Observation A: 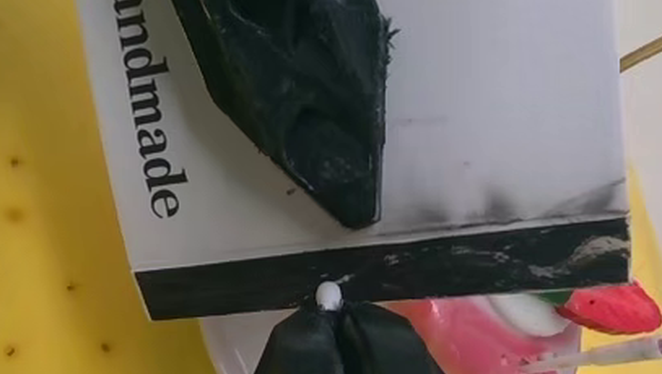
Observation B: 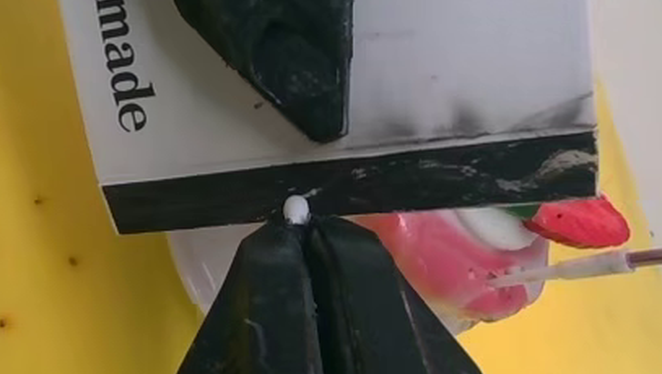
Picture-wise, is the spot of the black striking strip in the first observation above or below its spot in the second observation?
below
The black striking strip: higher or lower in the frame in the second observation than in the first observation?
higher
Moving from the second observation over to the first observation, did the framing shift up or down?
up
